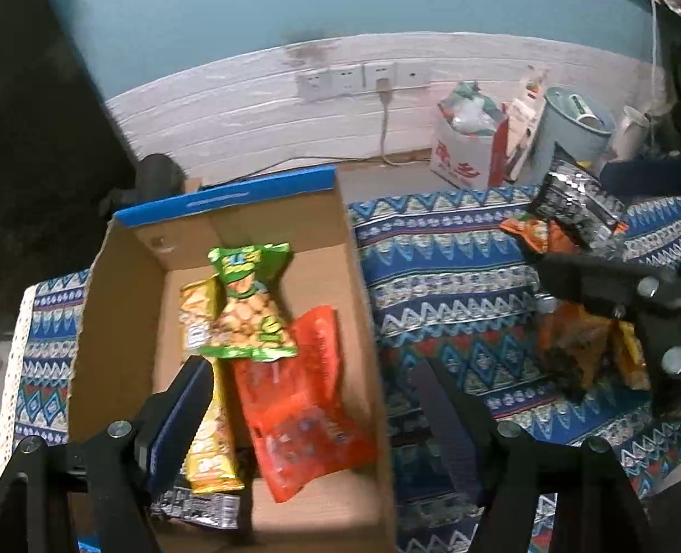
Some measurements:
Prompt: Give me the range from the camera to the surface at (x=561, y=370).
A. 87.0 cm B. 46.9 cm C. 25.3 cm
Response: C

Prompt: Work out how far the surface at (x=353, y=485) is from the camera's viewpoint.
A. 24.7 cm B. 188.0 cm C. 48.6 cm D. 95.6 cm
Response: A

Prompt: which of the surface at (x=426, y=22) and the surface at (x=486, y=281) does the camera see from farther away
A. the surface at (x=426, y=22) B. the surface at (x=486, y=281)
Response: A

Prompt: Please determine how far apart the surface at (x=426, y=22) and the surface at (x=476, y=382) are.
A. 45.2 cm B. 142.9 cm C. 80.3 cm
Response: C

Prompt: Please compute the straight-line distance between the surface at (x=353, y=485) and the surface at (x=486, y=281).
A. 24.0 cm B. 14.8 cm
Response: A

